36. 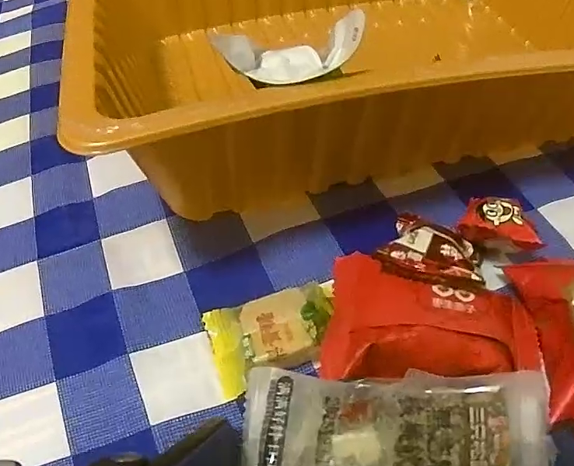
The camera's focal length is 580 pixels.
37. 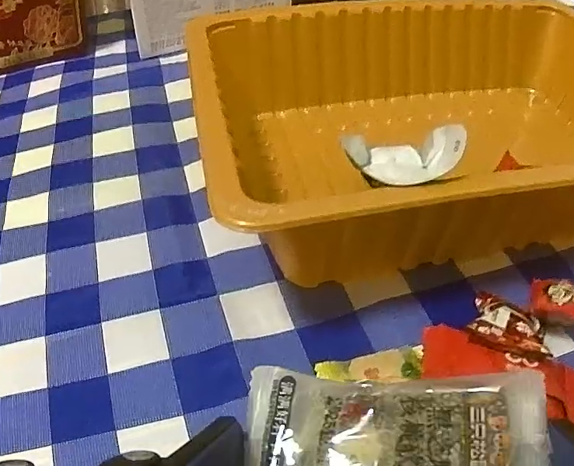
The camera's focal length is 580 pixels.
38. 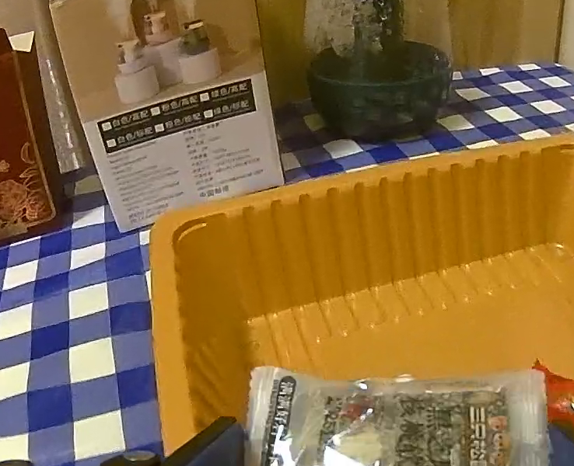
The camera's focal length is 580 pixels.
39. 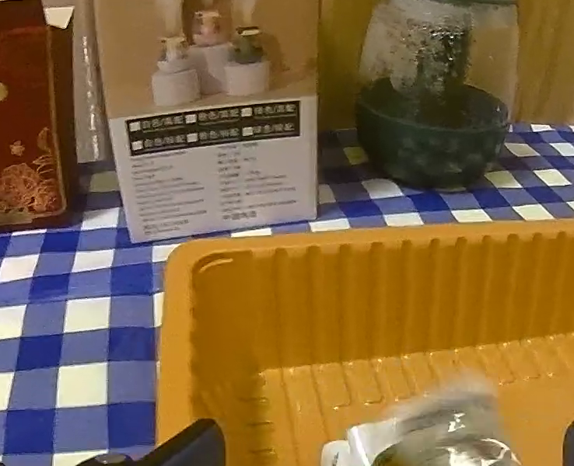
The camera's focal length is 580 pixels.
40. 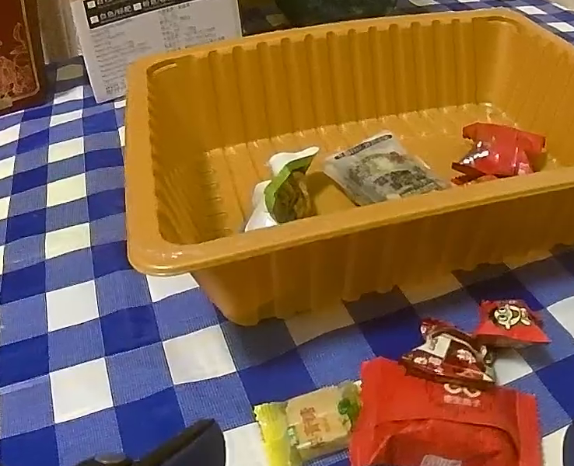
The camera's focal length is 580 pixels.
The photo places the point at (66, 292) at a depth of 11.0 inches.
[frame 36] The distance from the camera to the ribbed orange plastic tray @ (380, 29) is 12.7 inches.
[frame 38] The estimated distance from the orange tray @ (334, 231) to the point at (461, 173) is 3.2 inches.
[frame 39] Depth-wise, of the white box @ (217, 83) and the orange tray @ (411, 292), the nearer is the orange tray.
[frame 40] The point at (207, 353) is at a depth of 9.6 inches.
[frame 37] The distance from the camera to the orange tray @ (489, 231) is 9.8 inches.
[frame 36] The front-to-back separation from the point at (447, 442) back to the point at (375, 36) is 7.3 inches.
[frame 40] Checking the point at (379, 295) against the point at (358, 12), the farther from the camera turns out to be the point at (358, 12).
